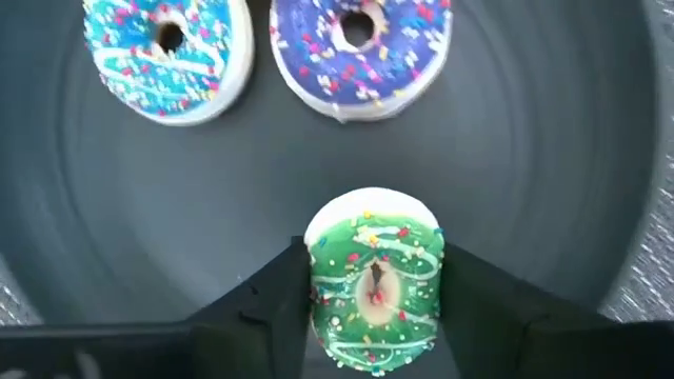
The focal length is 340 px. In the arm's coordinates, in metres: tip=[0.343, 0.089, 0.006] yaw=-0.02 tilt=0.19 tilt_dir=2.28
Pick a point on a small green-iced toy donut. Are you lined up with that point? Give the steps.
Small green-iced toy donut: at (375, 276)
Spot straight below the gripper: (371, 250)
Offset right in the picture ≈ 0.002 m
Offset up in the picture ≈ 0.000 m
Picture right, in the arm's axes = (cos(yaw), sin(yaw)) = (cos(-0.02), sin(-0.02)) = (1.000, -0.020)
Picture up, in the arm's axes = (-sin(yaw), cos(yaw)) = (0.020, 1.000)
Move = offset right × picture right + offset up × picture up = 0.002 × (1.000, -0.020) + 0.000 × (0.020, 1.000) = (0.002, 0.000) m
Target = tip + move = (0.343, 0.089) + (0.002, 0.000) = (0.345, 0.089) m
Length of the move = √(0.002² + 0.000²) = 0.002 m
Lined up (within 0.02 m)? 0.002 < 0.02, so yes
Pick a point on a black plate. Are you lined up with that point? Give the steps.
Black plate: at (548, 211)
Spot straight below the gripper: (371, 250)
Offset right in the picture ≈ 0.053 m
Offset up in the picture ≈ 0.014 m
Picture right, in the arm's axes = (cos(yaw), sin(yaw)) = (cos(-0.02), sin(-0.02)) = (1.000, -0.020)
Picture up, in the arm's axes = (-sin(yaw), cos(yaw)) = (0.020, 1.000)
Move = offset right × picture right + offset up × picture up = 0.053 × (1.000, -0.020) + 0.014 × (0.020, 1.000) = (0.053, 0.013) m
Target = tip + move = (0.343, 0.089) + (0.053, 0.013) = (0.396, 0.102) m
Length of the move = √(0.053² + 0.013²) = 0.055 m
Lined up (within 0.02 m)? 0.055 ≥ 0.02, so no
